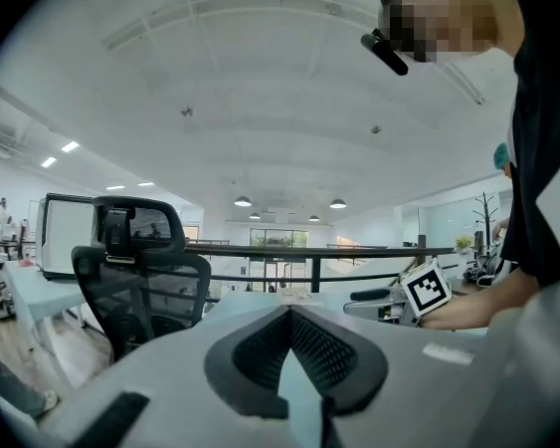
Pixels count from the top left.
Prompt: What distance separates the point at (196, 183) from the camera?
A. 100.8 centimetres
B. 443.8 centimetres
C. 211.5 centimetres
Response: B

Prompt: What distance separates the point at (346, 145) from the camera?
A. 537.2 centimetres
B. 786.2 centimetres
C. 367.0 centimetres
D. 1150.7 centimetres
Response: C

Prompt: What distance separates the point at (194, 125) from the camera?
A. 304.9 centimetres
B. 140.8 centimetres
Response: A

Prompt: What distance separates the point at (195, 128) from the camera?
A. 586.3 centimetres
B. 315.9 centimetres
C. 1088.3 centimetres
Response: B

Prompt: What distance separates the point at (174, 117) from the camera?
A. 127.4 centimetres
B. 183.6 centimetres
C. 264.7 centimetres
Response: C

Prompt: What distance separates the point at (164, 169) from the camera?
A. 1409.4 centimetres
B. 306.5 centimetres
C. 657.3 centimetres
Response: B

